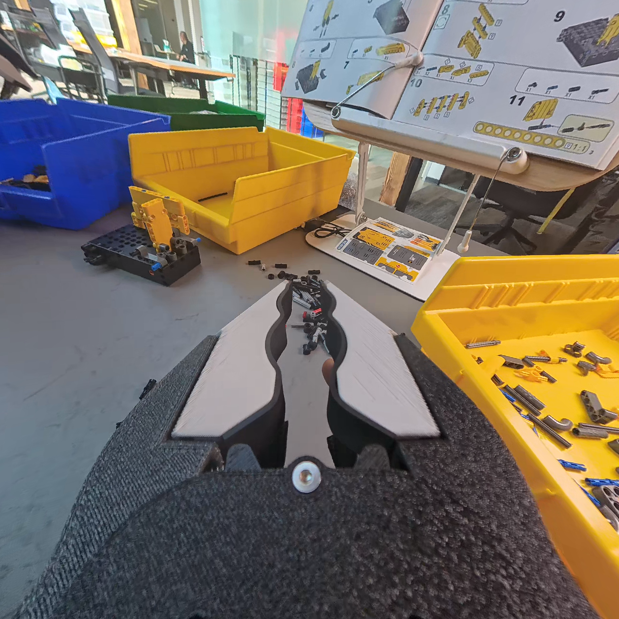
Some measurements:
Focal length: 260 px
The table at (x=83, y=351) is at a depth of 21.8 cm.
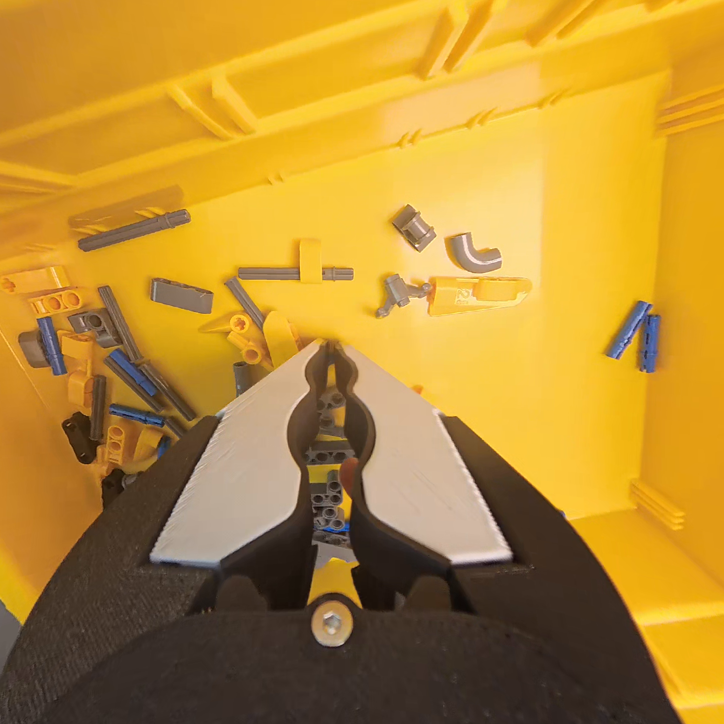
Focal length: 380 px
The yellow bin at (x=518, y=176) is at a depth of 13.9 cm.
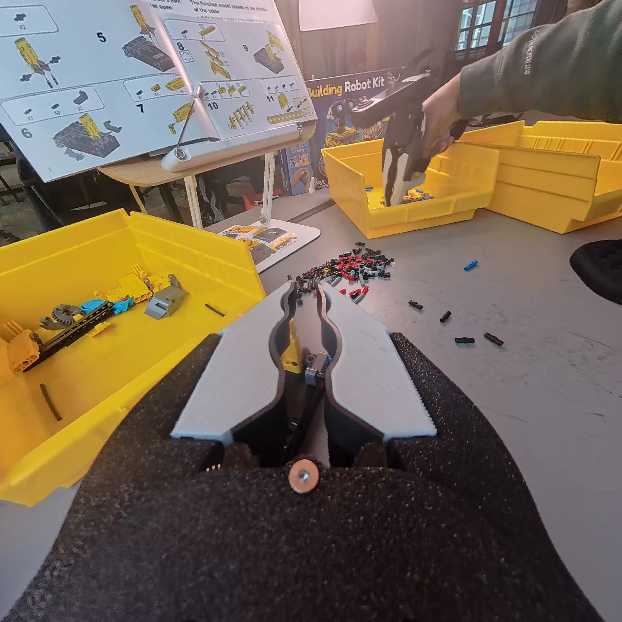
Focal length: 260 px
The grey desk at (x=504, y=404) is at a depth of 19.7 cm.
